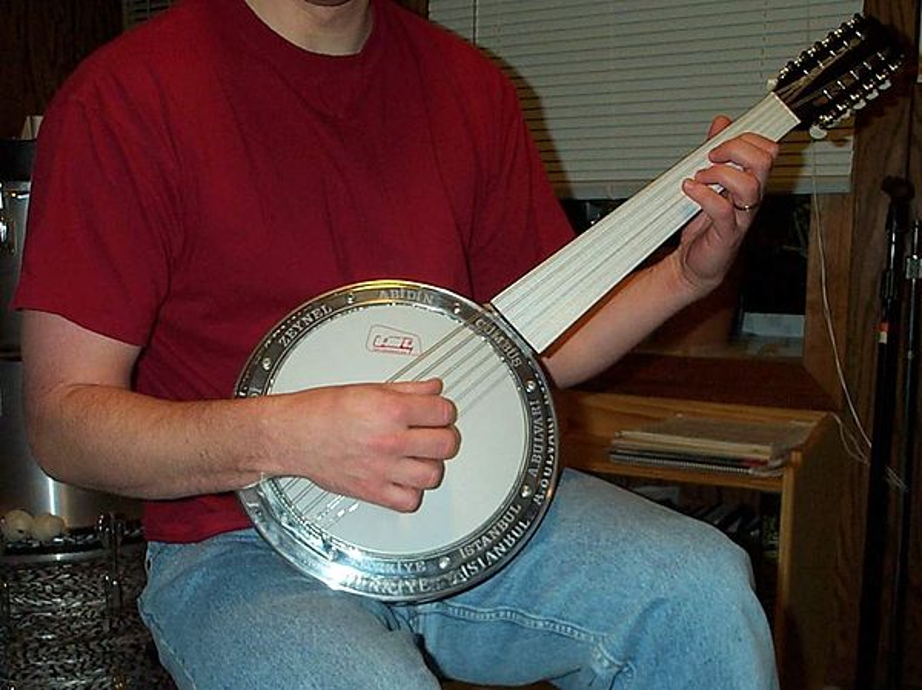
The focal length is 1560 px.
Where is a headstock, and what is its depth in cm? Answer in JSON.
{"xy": [839, 72], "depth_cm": 153.7}
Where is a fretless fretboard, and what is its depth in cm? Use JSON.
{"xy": [618, 242], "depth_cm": 142.6}
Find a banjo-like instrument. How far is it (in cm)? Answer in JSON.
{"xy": [495, 366], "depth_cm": 132.4}
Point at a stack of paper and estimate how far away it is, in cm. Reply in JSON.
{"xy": [712, 443], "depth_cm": 215.2}
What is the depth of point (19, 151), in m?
1.941
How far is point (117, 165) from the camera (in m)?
1.322
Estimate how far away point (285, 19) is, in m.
1.453
